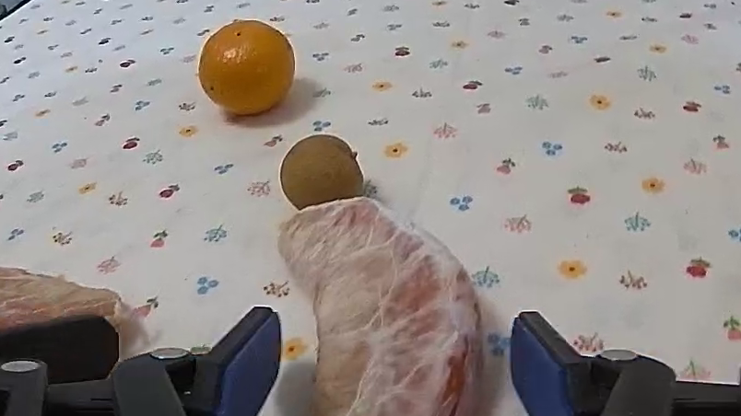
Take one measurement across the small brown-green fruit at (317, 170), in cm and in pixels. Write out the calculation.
Real size: about 2.5 cm
Edge pixels: (279, 179), (358, 161)
Size in pixels = sqrt((358 - 279)^2 + (179 - 161)^2) = 81 px
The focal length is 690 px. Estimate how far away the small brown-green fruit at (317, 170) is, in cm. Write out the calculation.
Depth = focal length * real size / size in pixels = 690 * 2.5 / 81 = 21.3 cm
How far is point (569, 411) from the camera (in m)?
0.094
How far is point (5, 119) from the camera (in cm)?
30.1
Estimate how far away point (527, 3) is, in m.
0.335
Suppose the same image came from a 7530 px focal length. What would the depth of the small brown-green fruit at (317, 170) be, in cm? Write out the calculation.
Depth = focal length * real size / size in pixels = 7530 * 2.5 / 81 = 232.4 cm
